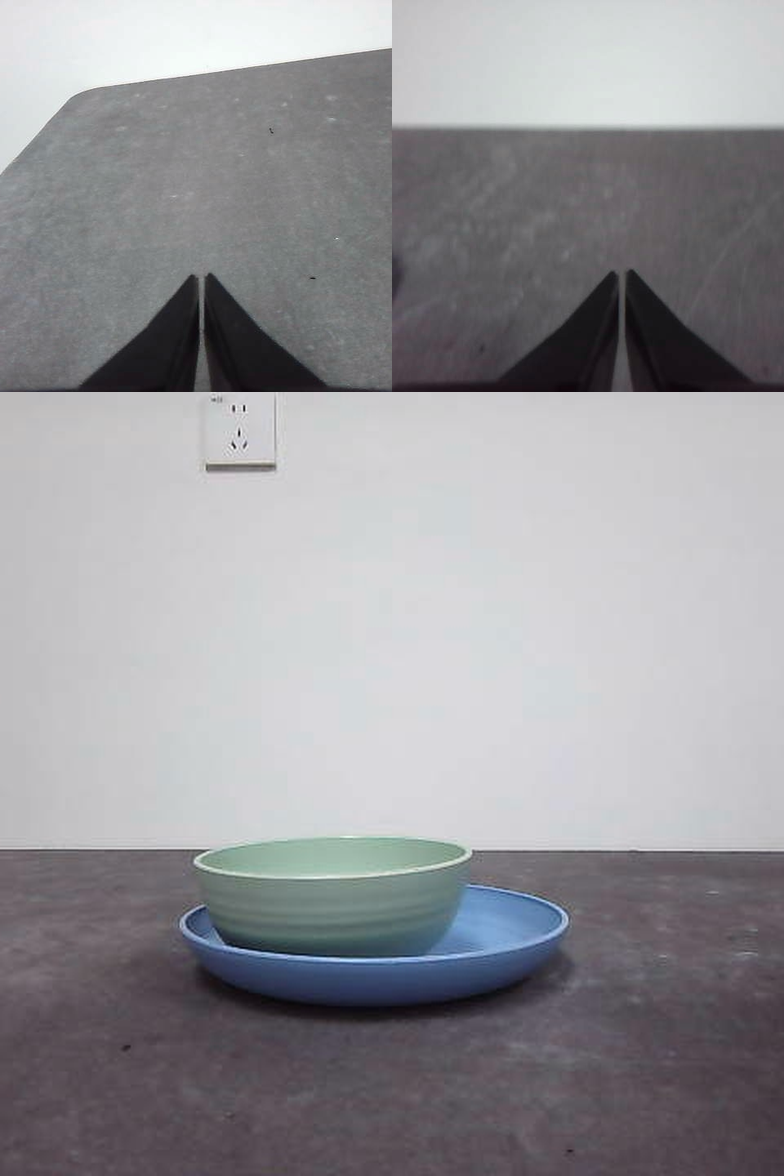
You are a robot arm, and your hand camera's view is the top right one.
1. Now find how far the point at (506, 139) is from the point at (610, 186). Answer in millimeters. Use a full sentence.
As the crow flies, the point at (610, 186) to the point at (506, 139) is 270 mm.
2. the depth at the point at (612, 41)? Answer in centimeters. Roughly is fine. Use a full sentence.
From the viewpoint of this photo, the point at (612, 41) is 65 cm away.
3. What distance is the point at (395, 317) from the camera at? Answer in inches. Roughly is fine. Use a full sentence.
The camera is separated from the point at (395, 317) by 12 in.
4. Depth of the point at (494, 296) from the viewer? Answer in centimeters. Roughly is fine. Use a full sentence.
The range from the camera to the point at (494, 296) is 32 cm.
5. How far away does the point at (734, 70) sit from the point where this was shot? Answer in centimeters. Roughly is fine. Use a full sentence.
The distance from the camera to the point at (734, 70) is 64 cm.
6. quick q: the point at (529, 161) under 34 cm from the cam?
No
